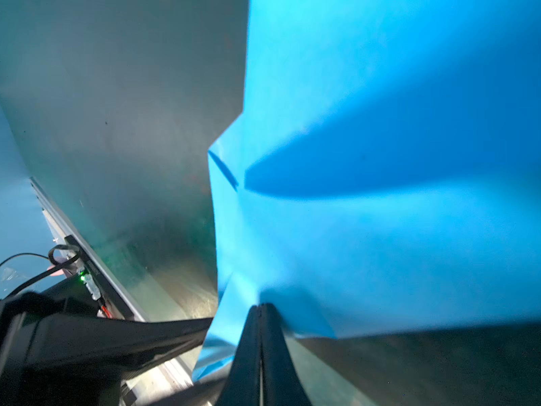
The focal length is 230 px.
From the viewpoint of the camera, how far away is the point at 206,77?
0.07 meters

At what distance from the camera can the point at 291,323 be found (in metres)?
0.09

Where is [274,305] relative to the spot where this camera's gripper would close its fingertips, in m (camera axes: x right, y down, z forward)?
(0.007, -0.007, -0.005)

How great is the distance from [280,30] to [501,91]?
42mm

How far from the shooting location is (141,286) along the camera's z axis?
21.9 cm

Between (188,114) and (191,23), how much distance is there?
28 millimetres

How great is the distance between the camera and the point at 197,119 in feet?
0.27

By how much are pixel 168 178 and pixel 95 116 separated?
0.255 ft

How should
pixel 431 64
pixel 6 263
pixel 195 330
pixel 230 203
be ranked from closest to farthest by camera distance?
pixel 431 64 → pixel 230 203 → pixel 195 330 → pixel 6 263

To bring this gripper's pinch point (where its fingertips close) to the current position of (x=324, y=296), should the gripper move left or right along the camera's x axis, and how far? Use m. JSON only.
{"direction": "right", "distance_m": 0.024}

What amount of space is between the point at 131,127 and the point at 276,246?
0.10 metres

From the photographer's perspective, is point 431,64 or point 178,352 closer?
point 431,64

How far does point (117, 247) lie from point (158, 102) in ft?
0.61

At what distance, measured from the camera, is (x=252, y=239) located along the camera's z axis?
0.09 m

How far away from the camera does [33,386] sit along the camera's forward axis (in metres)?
0.09

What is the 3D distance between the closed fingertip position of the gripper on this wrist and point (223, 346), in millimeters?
38

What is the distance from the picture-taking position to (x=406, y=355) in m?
0.07

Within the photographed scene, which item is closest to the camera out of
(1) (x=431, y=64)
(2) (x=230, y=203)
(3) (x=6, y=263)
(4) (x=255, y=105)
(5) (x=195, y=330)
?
(1) (x=431, y=64)

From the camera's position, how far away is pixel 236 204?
0.272 feet

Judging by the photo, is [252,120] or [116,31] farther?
[116,31]

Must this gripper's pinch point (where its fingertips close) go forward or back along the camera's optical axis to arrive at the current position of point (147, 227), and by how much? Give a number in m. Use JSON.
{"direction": "forward", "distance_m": 0.057}

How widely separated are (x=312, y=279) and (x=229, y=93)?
6.2 cm

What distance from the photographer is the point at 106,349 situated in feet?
0.34

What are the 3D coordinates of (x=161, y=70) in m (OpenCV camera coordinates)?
(-0.043, -0.048, 0.083)

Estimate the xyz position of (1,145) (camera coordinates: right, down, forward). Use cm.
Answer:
(-51.1, -10.1, 39.8)

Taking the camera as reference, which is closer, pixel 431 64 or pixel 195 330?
pixel 431 64

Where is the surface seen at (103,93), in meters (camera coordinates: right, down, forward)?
(-0.094, -0.058, 0.119)
